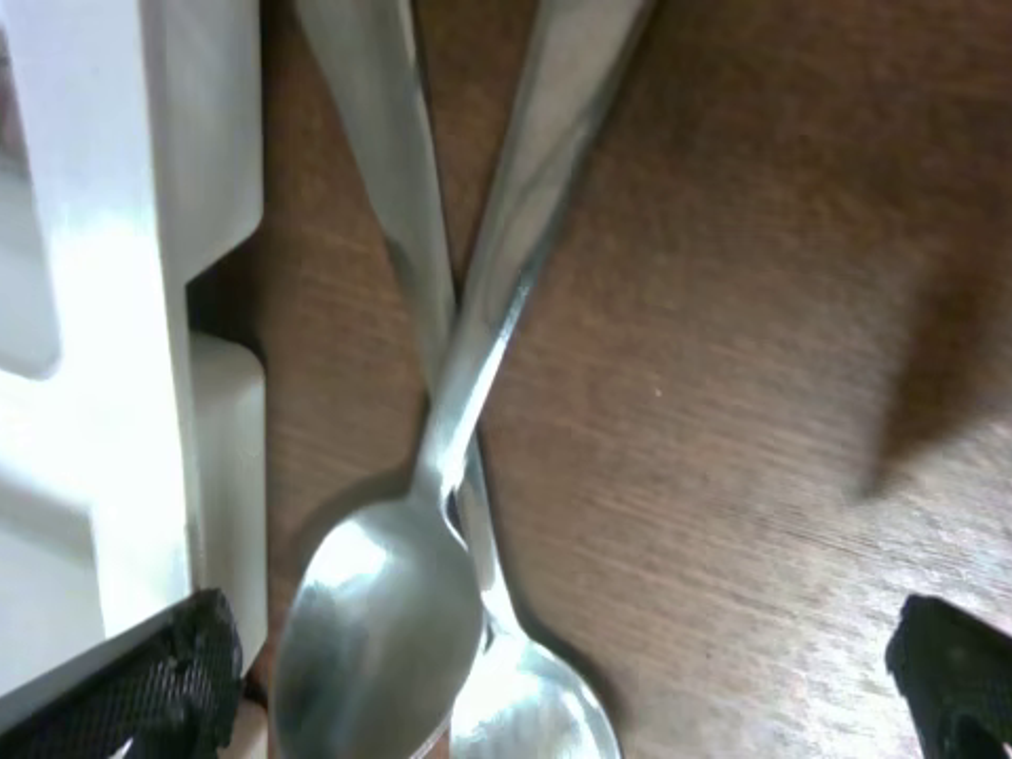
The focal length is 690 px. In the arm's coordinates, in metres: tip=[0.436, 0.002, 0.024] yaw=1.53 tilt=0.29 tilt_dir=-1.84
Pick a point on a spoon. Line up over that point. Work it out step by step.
Spoon: pixel (526, 709)
Going straight down, the gripper lands at: (615, 508)
Offset right in the image ≈ -0.017 m
Offset up in the image ≈ -0.051 m
Image right, in the arm's axes = (cos(yaw), sin(yaw)) = (cos(1.53), sin(1.53)) = (0.041, 0.999)
Image up, in the arm's axes = (-sin(yaw), cos(yaw)) = (-0.999, 0.041)
Move = offset right · image right + offset up · image up = -0.017 · (0.041, 0.999) + (-0.051) · (-0.999, 0.041) = (0.050, -0.019) m
Goal = tip + move = (0.436, 0.002) + (0.050, -0.019) = (0.486, -0.017) m
Length of the move = √(0.050² + (-0.019)²) = 0.053 m
Lined up to begin with (within 0.02 m)? 0.053 ≥ 0.02, so no
